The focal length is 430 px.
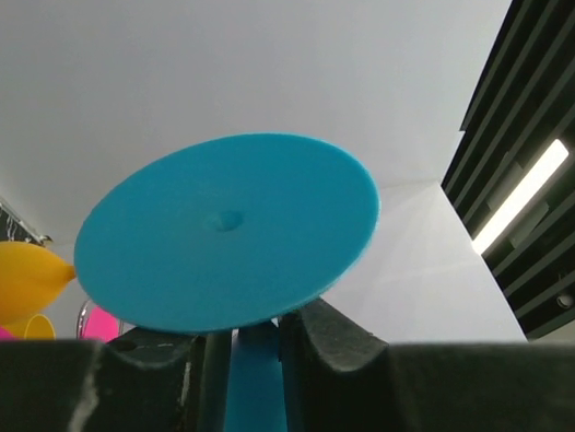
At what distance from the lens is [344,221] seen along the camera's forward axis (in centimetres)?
9.9

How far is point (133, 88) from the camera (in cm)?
68.6

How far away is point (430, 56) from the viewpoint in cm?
78.7

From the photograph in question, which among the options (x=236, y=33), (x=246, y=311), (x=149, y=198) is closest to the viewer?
(x=246, y=311)

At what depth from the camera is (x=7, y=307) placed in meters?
0.365

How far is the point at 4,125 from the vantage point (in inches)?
26.57

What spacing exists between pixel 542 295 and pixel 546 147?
96.2cm

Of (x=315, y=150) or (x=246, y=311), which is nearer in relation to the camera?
(x=246, y=311)

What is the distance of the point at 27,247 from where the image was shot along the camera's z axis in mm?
379

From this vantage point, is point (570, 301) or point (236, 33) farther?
point (570, 301)

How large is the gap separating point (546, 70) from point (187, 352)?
121.29 inches

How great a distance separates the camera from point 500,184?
3.139 m

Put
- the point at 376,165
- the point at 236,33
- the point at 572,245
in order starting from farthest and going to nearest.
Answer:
the point at 572,245
the point at 376,165
the point at 236,33

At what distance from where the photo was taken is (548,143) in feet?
8.942

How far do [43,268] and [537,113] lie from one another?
294.6 cm

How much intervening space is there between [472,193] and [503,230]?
0.466 m

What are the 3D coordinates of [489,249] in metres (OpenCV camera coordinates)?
(1.492, 0.251, 3.262)

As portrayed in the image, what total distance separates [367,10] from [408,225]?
48.4cm

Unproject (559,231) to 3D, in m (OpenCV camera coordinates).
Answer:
(1.657, 0.094, 2.705)

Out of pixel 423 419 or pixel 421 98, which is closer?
pixel 423 419

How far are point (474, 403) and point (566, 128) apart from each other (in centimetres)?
300.6

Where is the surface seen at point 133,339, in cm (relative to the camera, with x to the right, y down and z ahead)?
(-2.9, 2.3, 7.9)

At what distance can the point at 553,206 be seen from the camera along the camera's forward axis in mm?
2695
